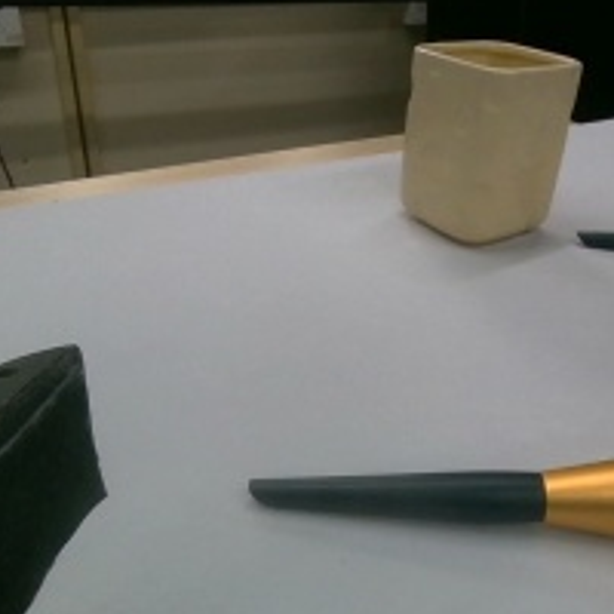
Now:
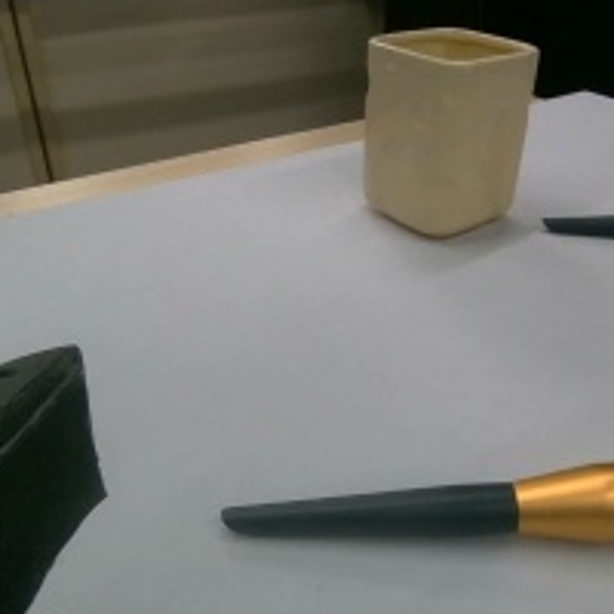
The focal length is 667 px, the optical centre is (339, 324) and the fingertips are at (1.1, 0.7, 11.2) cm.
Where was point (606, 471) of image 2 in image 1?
out of view
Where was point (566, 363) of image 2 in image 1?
[596, 368]
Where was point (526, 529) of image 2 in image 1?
[552, 520]
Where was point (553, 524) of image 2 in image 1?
[579, 515]
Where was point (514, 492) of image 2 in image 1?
[542, 481]
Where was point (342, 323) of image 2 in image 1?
[373, 319]
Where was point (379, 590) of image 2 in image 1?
[402, 571]
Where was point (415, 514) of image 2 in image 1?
[441, 497]
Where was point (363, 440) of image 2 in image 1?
[391, 427]
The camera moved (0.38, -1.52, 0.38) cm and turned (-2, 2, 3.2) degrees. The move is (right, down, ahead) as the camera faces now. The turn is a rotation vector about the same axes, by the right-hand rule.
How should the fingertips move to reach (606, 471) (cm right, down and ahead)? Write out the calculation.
In image 1: out of view, so can't triangulate
Estimated depth ≈ 22.3 cm
Right of the camera = (x − centre x) × depth ÷ focal length = (606 − 339) × 22.3 ÷ 667 = 8.9 cm
Down from the camera = (y − centre y) × depth ÷ focal length = (471 − 324) × 22.3 ÷ 667 = 4.9 cm
From the fingertips = (right, down, depth) − fingertips = (8.9, 4.9, 22.3) − (1.1, 0.7, 11.2) = (7.8, 4.2, 11.1) cm
Between the fingers? no
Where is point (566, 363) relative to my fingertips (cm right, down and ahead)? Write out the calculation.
In image 1: (596, 368)
Lens distortion: small
With the camera's turn undone = (596, 368) rotated by (2, -2, -3.2) degrees = (571, 331)
Disparity in y = 331 − 363 = -32 px
Pixels from centre = 331 − 324 = 7 px
Depth = (focal length × move down − pixels from centre × move ahead) ÷ disparity = (667 × (-1.52) − 7 × 0.38) ÷ (-32) = (-1013.84 − 2.66) ÷ (-32) = -1016.5 ÷ (-32) = 31.8 cm
Right of the camera = (x − centre x) × depth ÷ focal length = (566 − 339) × 31.8 ÷ 667 = 10.8 cm
Down from the camera = (y − centre y) × depth ÷ focal length = (363 − 324) × 31.8 ÷ 667 = 1.9 cm
From the fingertips = (right, down, depth) − fingertips = (10.8, 1.9, 31.8) − (1.1, 0.7, 11.2) = (9.7, 1.2, 20.6) cm
Between the fingers? no
